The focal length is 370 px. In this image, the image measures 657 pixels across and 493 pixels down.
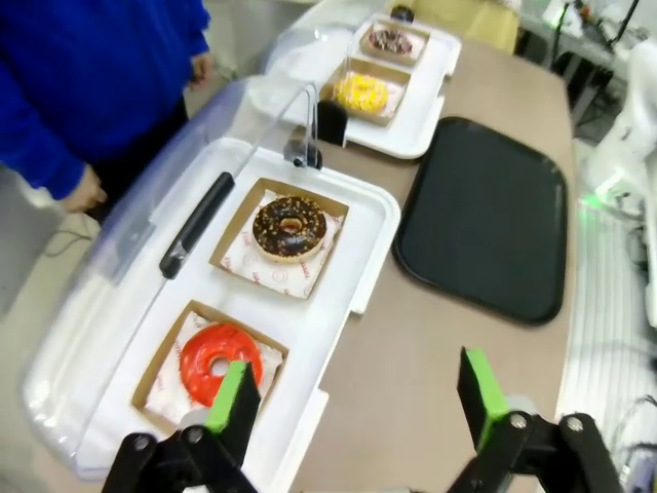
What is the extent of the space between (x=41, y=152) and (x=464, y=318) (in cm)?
68.2

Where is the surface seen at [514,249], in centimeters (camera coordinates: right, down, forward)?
(27.8, -0.5, 50.8)

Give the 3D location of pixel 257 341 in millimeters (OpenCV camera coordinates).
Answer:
(-79, 99, 401)

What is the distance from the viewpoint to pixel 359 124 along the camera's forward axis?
58.4cm

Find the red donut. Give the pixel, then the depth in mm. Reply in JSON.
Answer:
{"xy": [218, 363], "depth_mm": 383}

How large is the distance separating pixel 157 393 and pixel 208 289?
14.4 centimetres

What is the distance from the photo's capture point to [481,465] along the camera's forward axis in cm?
7.2

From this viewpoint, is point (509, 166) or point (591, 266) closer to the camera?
point (509, 166)

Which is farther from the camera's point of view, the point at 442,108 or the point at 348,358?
the point at 442,108

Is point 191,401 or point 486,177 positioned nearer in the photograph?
point 191,401

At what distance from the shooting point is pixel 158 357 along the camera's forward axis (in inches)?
14.65

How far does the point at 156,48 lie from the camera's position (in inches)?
21.39

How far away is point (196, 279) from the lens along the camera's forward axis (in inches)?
17.65

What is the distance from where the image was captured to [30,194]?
1517 mm

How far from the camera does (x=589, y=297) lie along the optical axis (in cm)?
62.6

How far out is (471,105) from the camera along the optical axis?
65.9 cm

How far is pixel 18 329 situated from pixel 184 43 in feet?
4.622

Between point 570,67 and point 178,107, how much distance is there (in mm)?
1805
